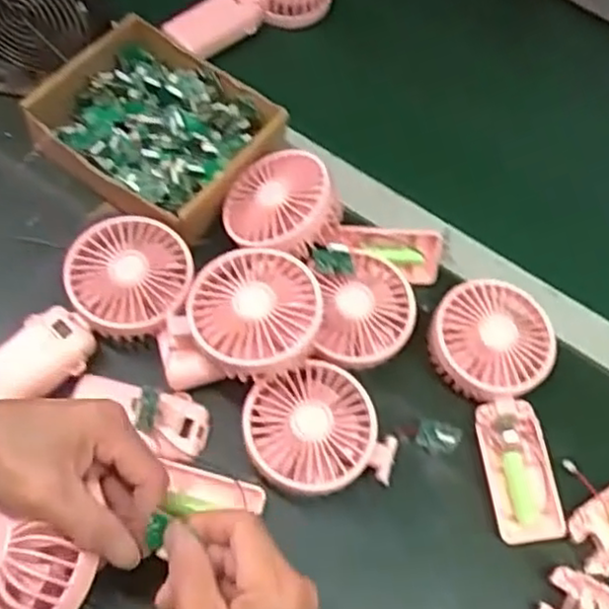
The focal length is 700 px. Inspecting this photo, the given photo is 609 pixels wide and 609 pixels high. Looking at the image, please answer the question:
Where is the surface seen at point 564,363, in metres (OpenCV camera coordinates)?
(0.197, 0.045, 0.532)

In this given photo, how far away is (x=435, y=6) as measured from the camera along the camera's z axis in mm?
751

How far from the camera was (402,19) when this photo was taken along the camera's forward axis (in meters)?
0.73

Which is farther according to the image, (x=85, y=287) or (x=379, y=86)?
(x=379, y=86)

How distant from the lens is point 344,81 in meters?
0.71

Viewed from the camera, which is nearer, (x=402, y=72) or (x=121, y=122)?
(x=121, y=122)

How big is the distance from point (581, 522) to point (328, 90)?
459mm

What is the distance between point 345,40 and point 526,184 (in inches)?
10.35

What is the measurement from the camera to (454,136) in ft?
2.53

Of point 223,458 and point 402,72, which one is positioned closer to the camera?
point 223,458

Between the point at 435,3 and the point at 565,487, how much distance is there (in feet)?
1.70

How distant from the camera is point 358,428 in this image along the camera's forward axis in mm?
475

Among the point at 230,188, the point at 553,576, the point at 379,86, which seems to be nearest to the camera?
the point at 553,576

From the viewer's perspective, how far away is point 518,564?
0.48m

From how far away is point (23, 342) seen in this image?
47.5 centimetres

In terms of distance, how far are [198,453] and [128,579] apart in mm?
90

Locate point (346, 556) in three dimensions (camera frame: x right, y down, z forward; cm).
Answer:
(2.8, 16.7, 46.5)

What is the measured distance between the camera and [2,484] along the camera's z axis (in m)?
0.36

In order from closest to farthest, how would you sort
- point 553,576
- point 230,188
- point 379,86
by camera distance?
point 553,576 → point 230,188 → point 379,86

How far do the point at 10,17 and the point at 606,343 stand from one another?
1.819 feet

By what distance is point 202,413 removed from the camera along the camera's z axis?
0.49m

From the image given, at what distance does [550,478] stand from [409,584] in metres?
0.13

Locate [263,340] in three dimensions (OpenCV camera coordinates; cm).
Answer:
(-2.7, 2.3, 46.4)
